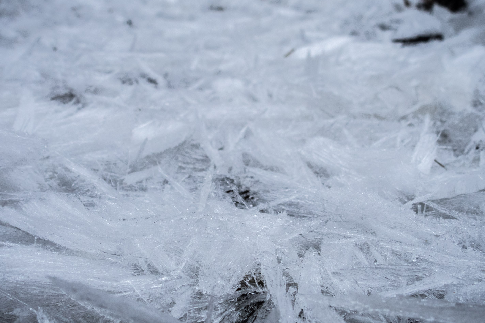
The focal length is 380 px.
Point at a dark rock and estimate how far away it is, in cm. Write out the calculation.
Location: (419, 39)
Endpoints: (392, 42), (444, 37)
Size in the image = sqrt((444 - 392)^2 + (42 - 37)^2) = 52 px
Real size ≈ 3.7 cm
Depth = focal length * real size / size in the image = 380 * 3.7 / 52 = 27.0 cm
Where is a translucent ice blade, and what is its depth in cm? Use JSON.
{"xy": [153, 322], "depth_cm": 10.7}
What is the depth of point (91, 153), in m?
0.168
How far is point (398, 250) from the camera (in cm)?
12.6
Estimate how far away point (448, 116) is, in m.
0.188
